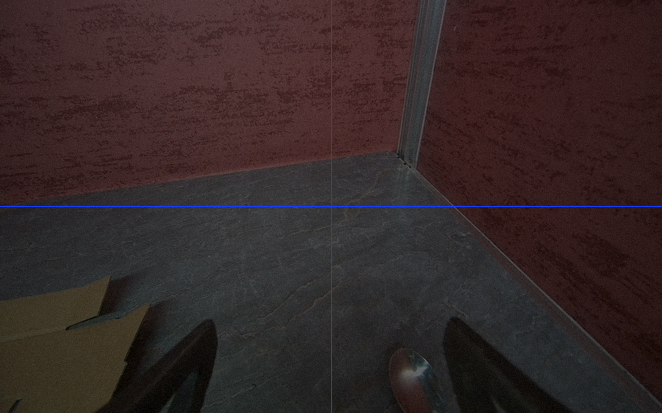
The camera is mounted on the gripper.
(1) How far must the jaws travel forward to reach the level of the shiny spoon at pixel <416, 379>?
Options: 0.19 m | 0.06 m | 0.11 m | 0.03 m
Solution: 0.03 m
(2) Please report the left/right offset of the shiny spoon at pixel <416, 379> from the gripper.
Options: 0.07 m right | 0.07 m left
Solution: 0.07 m right
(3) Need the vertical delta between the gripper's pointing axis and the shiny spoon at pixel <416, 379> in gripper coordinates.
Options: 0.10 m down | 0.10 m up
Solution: 0.10 m down
